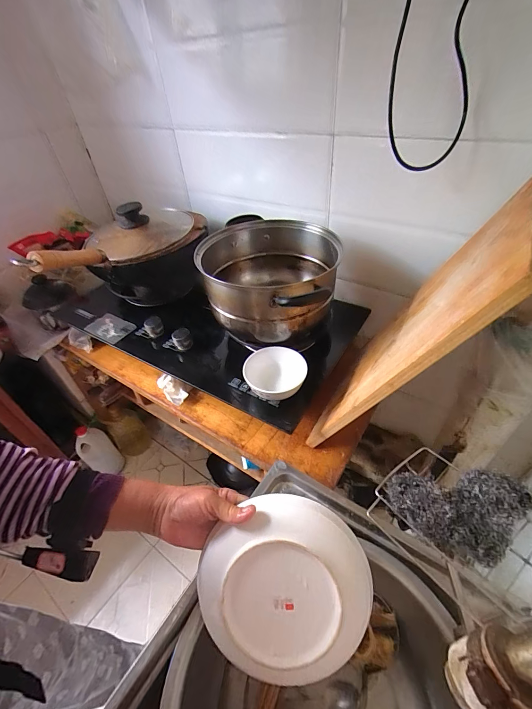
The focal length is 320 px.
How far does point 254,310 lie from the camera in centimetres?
53.9

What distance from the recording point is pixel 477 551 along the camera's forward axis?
330mm

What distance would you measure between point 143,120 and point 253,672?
107.6 centimetres

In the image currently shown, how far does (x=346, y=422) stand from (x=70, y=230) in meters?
1.010

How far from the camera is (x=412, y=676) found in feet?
1.410

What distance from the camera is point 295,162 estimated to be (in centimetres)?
74.1

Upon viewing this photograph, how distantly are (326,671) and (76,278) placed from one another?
104.2 centimetres

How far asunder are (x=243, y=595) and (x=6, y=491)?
10.65 inches

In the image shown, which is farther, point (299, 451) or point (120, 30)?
point (120, 30)

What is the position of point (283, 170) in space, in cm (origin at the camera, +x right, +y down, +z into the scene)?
(4.5, -45.9, 79.6)

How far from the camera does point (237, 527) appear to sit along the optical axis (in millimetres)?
363

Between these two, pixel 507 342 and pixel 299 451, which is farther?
pixel 299 451

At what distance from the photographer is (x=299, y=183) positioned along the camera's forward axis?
80.4cm

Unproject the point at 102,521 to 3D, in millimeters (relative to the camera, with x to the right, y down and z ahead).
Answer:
(-184, 188, 358)

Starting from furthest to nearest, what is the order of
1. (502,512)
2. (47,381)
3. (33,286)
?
(47,381) → (33,286) → (502,512)

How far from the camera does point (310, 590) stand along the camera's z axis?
339mm

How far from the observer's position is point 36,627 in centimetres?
59.3

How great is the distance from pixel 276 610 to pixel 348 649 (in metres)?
0.087

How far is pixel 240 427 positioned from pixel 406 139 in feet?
1.984

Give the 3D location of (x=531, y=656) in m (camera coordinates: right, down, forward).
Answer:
(0.113, 0.129, 0.136)

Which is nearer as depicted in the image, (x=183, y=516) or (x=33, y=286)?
(x=183, y=516)

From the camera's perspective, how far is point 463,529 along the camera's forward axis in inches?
13.10

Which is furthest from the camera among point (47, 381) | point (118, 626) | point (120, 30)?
point (47, 381)
